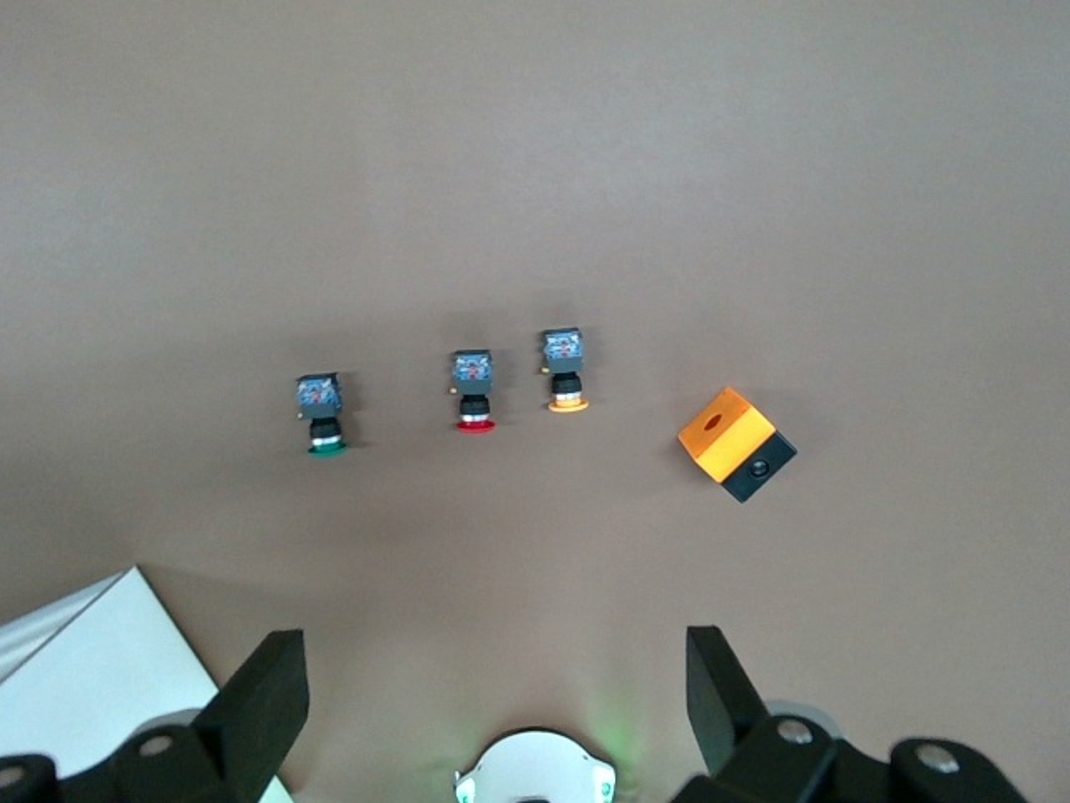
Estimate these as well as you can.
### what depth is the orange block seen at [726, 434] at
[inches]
23.0 inches

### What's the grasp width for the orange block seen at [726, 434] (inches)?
2.8 inches

